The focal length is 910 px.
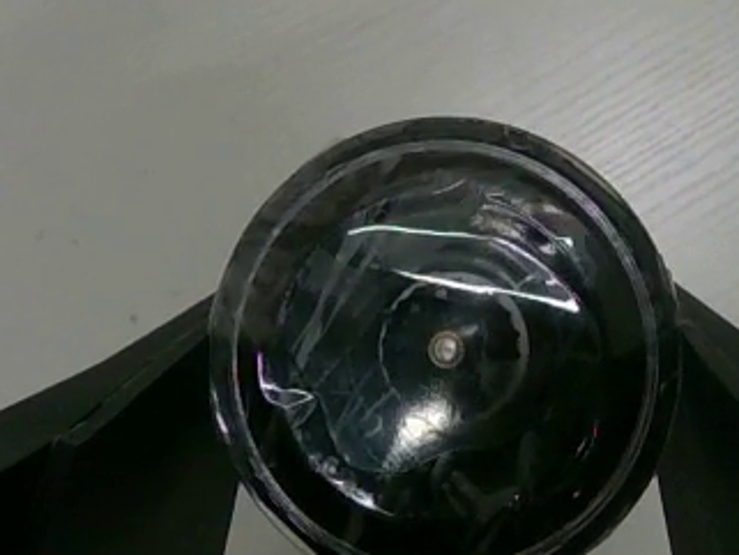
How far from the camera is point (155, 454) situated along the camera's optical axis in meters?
0.107

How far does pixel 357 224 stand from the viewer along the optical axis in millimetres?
116

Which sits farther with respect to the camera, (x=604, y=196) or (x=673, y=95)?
(x=673, y=95)

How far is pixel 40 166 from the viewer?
0.274 meters

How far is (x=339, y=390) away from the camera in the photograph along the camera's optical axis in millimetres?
114

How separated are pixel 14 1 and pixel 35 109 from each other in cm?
3.5

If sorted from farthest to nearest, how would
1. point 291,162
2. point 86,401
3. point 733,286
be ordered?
point 291,162 > point 733,286 > point 86,401

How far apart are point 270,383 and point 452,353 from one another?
0.023m

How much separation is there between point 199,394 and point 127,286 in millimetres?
155

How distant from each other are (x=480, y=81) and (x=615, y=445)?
16.4cm

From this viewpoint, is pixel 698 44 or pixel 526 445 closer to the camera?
pixel 526 445

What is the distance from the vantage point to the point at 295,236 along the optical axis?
0.383 ft

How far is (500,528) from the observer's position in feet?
0.359

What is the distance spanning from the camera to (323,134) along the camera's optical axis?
26.1cm

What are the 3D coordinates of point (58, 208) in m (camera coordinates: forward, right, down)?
(0.272, -0.089, -0.020)

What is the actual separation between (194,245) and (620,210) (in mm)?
173

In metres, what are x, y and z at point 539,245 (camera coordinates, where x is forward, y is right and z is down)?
(0.112, 0.021, -0.004)

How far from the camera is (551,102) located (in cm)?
25.1

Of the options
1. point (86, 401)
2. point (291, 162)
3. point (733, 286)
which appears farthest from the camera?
point (291, 162)

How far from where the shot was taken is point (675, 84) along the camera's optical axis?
246 millimetres

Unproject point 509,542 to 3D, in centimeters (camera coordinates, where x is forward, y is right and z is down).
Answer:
(10.9, 1.7, 3.1)

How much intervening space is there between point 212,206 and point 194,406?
15.2 centimetres

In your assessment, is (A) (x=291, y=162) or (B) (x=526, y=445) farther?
(A) (x=291, y=162)
